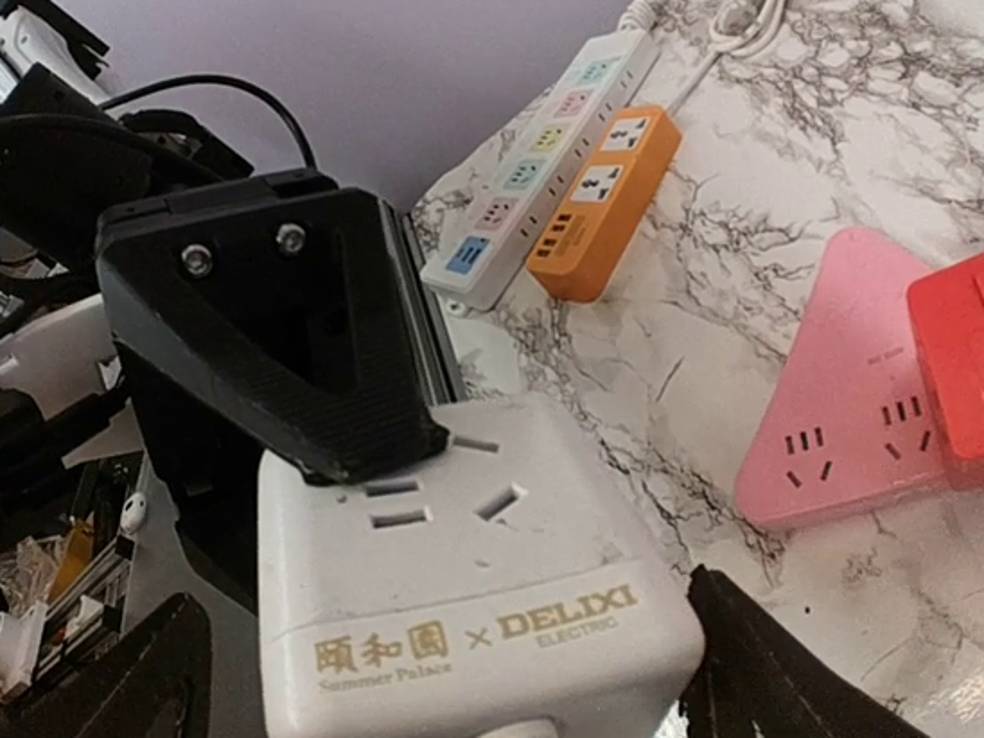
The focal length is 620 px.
As the camera sees it, are both 'the gripper isn't left of the red cube socket' and 'the red cube socket isn't right of the gripper' true?
no
If the photo is rotated 90 degrees clockwise, which ends up farther left: the red cube socket or the white square socket adapter?
the white square socket adapter
Using a heat-style depth colormap where near is light and far is dark, would the white square socket adapter or the red cube socket be the darker patch? Answer the white square socket adapter or the red cube socket.
the red cube socket
Which way, left or right in the camera's view, would the red cube socket move if kicked on the side turned away from the white square socket adapter?
left
